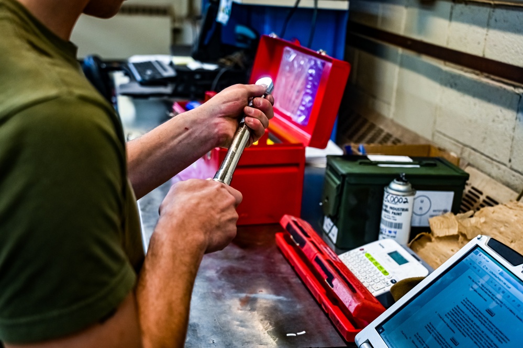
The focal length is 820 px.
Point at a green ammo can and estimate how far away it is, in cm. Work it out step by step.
Position in the image: (369, 186)
Edge pixels: (322, 206), (468, 178)
Apparent span = sqrt((468 - 322)^2 + (206 - 178)^2) = 149 px
True span ≈ 35.8 cm
Distance = focal length * true span / apparent span = 820 * 35.8 / 149 = 197.0 cm
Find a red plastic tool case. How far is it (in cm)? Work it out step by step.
Position in the image: (285, 156)
Edge pixels: (251, 224), (315, 51)
Apparent span = sqrt((315 - 251)^2 + (224 - 51)^2) = 184 px
True span ≈ 47.9 cm
Distance = focal length * true span / apparent span = 820 * 47.9 / 184 = 213.5 cm
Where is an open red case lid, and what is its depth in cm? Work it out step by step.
Position in the image: (301, 89)
Edge pixels: (277, 38), (325, 146)
Apparent span = sqrt((325 - 277)^2 + (146 - 38)^2) = 118 px
True span ≈ 34.3 cm
Distance = focal length * true span / apparent span = 820 * 34.3 / 118 = 238.4 cm
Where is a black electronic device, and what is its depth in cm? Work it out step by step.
Position in the image: (152, 72)
Edge pixels: (129, 69), (176, 75)
Apparent span = sqrt((176 - 129)^2 + (75 - 69)^2) = 47 px
True span ≈ 18.0 cm
Distance = focal length * true span / apparent span = 820 * 18.0 / 47 = 314.0 cm
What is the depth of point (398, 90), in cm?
261.1
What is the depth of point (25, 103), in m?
1.25
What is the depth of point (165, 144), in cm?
184.0
